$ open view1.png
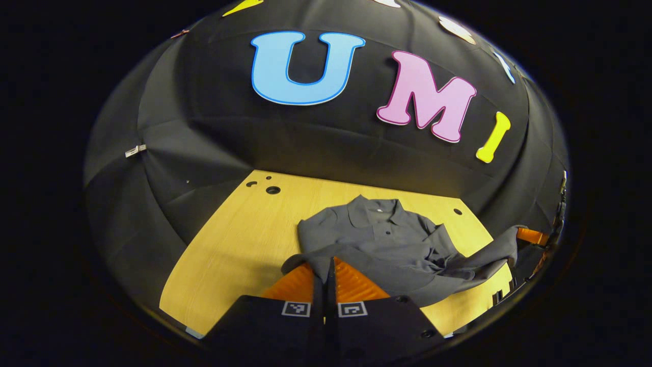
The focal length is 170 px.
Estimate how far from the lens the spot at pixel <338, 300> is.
approx. 0.075 m
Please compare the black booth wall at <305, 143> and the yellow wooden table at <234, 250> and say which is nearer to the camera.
the yellow wooden table
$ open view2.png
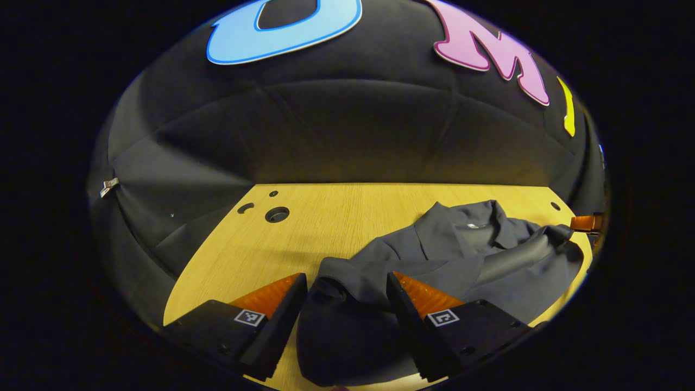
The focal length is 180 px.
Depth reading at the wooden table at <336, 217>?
approx. 0.311 m
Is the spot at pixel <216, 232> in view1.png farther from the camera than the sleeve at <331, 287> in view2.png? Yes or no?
yes
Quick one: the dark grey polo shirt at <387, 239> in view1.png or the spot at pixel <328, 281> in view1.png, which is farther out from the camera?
the dark grey polo shirt at <387, 239> in view1.png
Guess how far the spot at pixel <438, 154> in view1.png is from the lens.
approx. 0.496 m
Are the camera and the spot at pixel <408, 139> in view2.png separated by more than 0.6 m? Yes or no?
no
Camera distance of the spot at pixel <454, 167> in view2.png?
approx. 0.324 m
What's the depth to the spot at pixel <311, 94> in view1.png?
approx. 0.396 m
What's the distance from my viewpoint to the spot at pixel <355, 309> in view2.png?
approx. 0.159 m
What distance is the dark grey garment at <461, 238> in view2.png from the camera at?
approx. 0.229 m
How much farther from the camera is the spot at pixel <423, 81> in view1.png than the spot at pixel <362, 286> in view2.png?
0.145 m
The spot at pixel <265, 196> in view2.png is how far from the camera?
approx. 0.387 m
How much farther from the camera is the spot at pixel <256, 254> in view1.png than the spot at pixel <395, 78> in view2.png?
0.134 m
